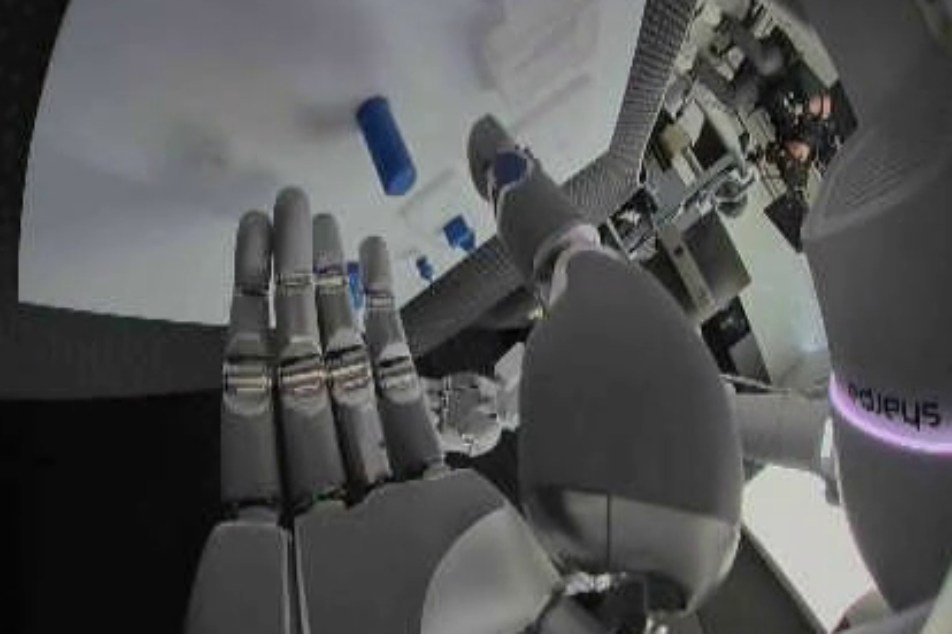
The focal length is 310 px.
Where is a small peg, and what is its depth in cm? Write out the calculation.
Pixel: (385, 143)
Edges: (368, 98), (404, 193)
Size in the image = sqrt((404 - 368)^2 + (193 - 98)^2) = 102 px
True size ≈ 4.3 cm
Depth = focal length * true size / size in the image = 310 * 4.3 / 102 = 13.1 cm
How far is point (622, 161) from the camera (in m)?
0.415
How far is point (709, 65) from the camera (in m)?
1.610
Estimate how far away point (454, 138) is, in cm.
19.9
